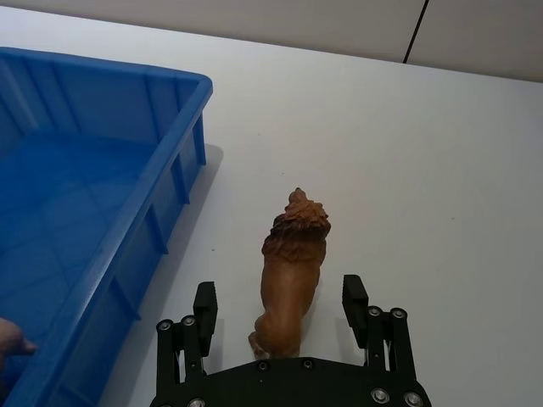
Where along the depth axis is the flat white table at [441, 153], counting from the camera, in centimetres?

Its depth is about 32.1 centimetres.

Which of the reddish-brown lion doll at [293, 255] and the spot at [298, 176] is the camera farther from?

The spot at [298, 176] is deeper.

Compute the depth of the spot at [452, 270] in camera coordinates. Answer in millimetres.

The camera is 233 millimetres from the spot at [452, 270].

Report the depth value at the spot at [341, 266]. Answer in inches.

About 9.0 inches.

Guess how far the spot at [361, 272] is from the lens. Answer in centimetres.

Roughly 22.7 centimetres from the viewpoint.

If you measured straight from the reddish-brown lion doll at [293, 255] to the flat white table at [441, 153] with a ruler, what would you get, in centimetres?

23.0 centimetres or so.

